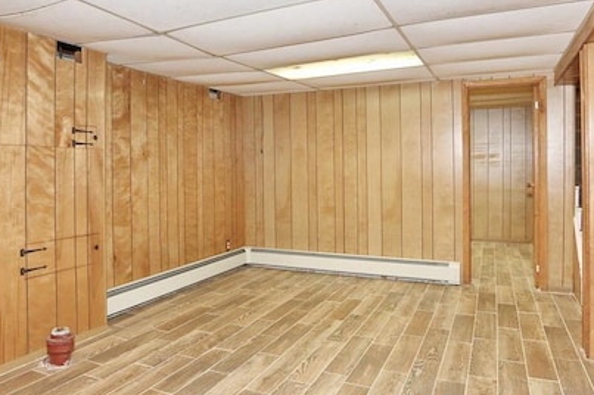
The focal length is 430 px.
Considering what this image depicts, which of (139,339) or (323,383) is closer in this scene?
(323,383)

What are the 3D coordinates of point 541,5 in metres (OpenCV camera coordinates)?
(1.44, -1.14, 2.53)

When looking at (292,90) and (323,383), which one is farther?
(292,90)

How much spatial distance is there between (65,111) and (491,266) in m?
5.36

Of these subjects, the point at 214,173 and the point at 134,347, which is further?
the point at 214,173

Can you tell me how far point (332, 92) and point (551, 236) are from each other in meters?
2.93

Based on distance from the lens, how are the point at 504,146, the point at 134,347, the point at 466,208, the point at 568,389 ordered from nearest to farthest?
the point at 568,389 < the point at 134,347 < the point at 466,208 < the point at 504,146

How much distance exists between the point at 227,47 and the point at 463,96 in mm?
2801

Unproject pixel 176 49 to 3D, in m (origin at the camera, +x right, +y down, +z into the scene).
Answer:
(-0.97, -1.19, 3.38)

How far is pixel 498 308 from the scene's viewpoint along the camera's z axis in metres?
4.19

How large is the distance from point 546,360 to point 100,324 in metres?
3.36

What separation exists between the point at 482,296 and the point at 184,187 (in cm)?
337

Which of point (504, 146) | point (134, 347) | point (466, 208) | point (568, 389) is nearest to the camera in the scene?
point (568, 389)

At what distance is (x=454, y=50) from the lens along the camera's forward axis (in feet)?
11.7

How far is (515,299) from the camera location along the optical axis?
14.6ft

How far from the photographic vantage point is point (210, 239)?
5351 mm

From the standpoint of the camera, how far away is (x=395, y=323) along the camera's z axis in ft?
12.6

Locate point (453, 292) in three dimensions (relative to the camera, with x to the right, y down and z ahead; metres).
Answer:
(1.64, 0.99, 4.71)

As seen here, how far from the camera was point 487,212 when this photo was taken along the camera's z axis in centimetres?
779

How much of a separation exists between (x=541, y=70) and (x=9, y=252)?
195 inches

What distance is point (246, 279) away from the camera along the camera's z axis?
5.33m

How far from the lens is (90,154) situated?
11.2ft

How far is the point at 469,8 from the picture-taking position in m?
2.55
